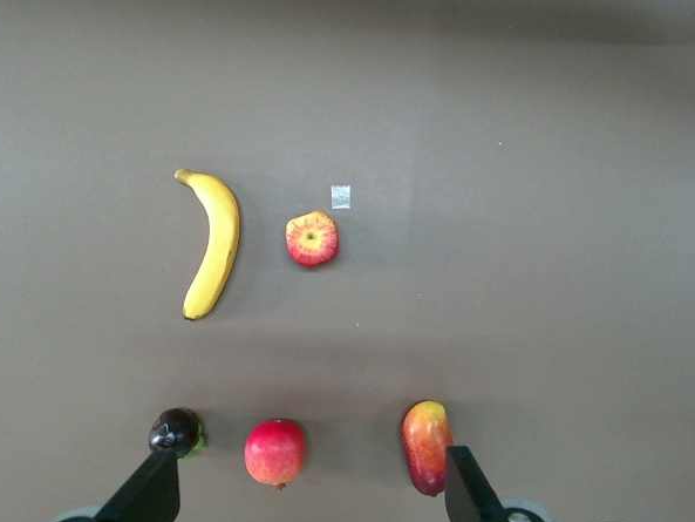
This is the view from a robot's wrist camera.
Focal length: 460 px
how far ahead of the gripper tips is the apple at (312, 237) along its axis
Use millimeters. 379 mm
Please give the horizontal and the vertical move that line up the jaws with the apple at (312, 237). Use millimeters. Left: 27 mm and up: 87 mm
